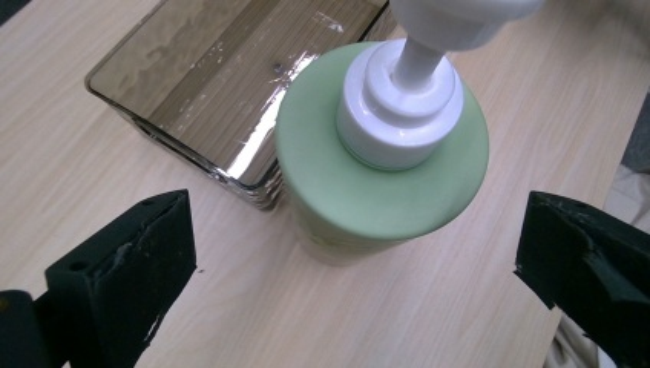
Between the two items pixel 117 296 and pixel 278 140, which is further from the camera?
pixel 278 140

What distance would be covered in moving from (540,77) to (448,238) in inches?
8.06

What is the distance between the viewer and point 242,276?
281 mm

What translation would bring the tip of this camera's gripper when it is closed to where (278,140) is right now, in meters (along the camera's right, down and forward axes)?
(-0.026, -0.023, 0.004)

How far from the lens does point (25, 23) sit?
34.5cm

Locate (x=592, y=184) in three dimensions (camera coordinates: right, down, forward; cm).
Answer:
(25.4, 0.0, 31.3)

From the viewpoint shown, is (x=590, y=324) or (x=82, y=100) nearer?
(x=590, y=324)

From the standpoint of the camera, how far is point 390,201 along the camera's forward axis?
0.366ft

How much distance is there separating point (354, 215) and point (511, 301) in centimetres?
24.4

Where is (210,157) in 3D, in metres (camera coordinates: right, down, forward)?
(-0.106, -0.025, 0.308)

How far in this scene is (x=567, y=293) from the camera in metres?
0.07

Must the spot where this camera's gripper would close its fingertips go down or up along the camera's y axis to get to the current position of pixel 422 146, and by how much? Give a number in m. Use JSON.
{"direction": "up", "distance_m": 0.018}

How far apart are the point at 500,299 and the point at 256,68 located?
1.023ft

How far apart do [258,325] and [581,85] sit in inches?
15.66

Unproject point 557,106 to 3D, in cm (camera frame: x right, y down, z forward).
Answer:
(23.7, -7.9, 33.7)

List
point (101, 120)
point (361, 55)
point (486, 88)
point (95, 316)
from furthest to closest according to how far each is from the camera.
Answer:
point (486, 88), point (101, 120), point (361, 55), point (95, 316)

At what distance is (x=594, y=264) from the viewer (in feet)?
0.22

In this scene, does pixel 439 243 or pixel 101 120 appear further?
pixel 101 120

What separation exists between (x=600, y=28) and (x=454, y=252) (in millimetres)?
314

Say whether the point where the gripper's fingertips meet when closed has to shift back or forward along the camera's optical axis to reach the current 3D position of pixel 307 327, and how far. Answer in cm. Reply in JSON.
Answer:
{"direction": "forward", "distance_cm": 15.8}

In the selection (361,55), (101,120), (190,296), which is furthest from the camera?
(101,120)

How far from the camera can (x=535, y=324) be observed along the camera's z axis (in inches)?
10.92

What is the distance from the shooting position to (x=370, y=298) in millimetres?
280

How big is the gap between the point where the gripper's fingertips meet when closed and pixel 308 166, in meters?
0.02

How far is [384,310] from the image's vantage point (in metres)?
0.28

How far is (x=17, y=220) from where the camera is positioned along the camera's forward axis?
287 millimetres

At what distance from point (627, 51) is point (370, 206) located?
43.0 centimetres
